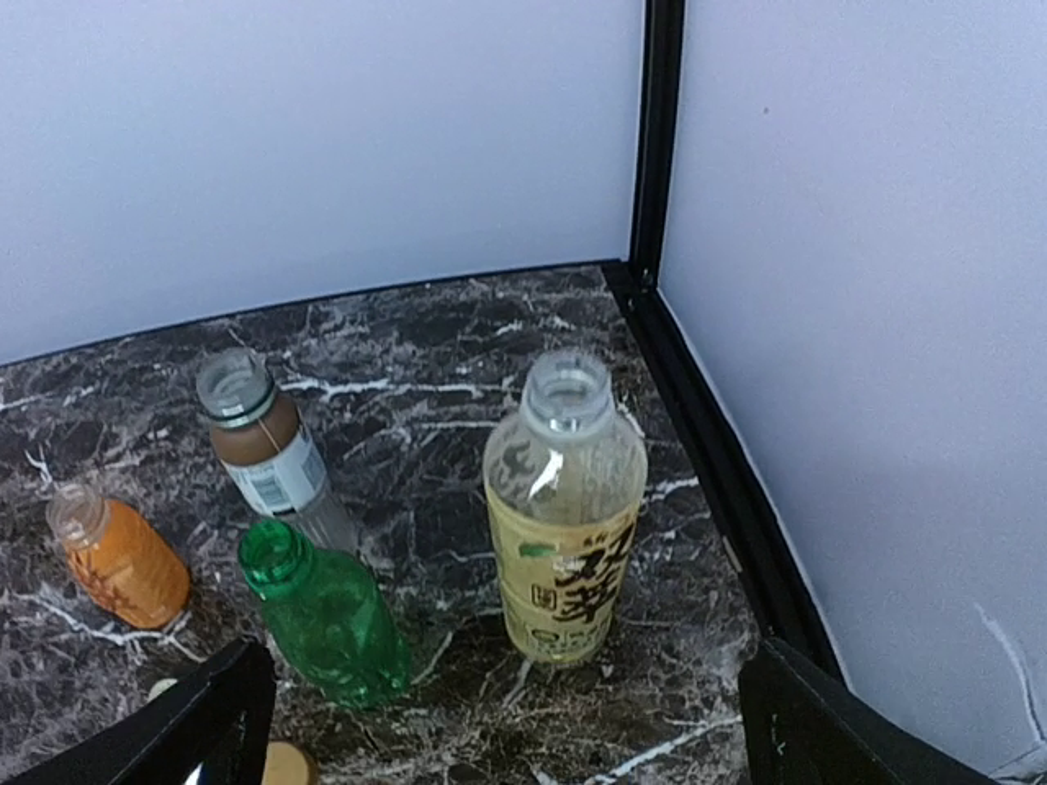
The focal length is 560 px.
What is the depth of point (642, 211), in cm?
58.2
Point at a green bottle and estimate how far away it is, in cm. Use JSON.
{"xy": [329, 620], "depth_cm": 22.0}
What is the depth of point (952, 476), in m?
0.226
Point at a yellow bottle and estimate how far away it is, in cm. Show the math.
Location: (566, 524)
Edges: (488, 507), (638, 507)
Apparent size = 638 - 488 = 150 px
Actual size ≈ 5.5 cm
Depth = focal length · actual size / apparent size = 560 · 5.5 / 150 = 20.5 cm
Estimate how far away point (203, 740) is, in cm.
6.6
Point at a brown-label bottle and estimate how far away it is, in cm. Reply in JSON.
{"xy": [262, 445], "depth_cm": 26.4}
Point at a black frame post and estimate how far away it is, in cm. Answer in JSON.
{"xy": [658, 148], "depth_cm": 52.6}
